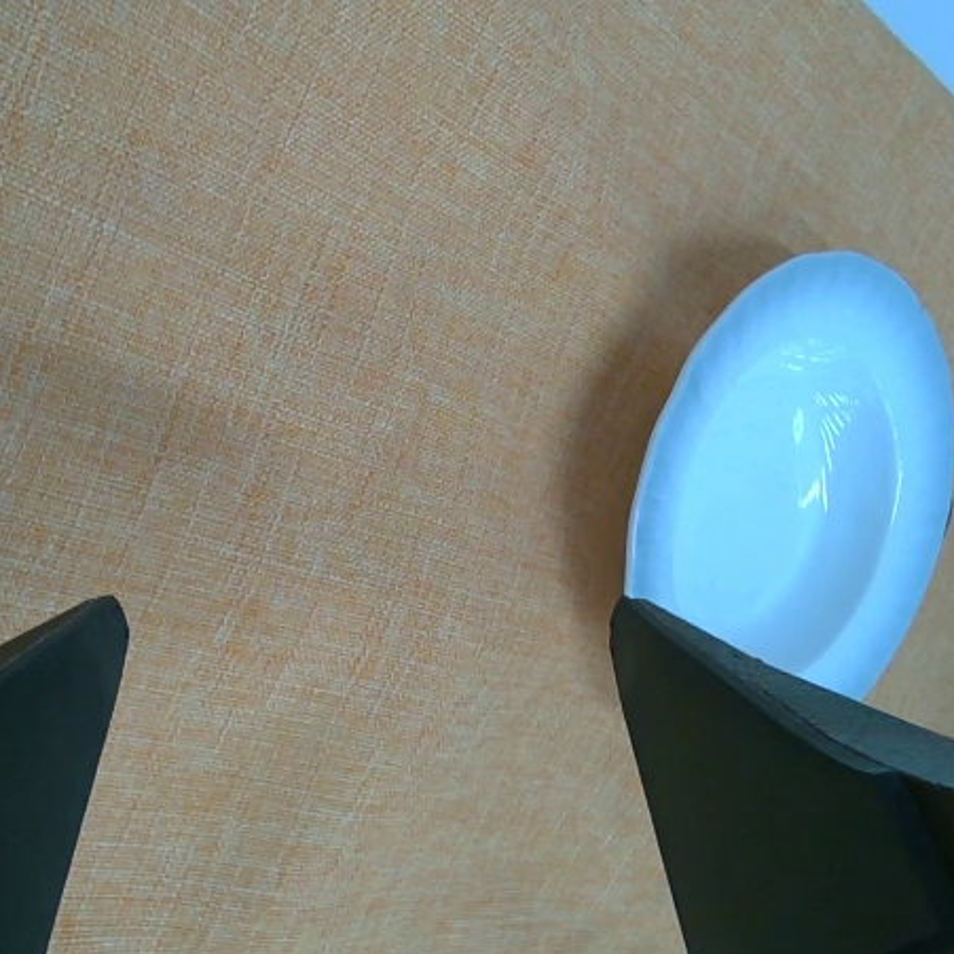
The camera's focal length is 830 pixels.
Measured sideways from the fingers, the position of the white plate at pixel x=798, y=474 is 0.188 meters right.
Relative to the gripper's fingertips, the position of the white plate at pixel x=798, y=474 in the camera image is higher.
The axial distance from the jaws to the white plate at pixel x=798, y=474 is 0.163 meters.
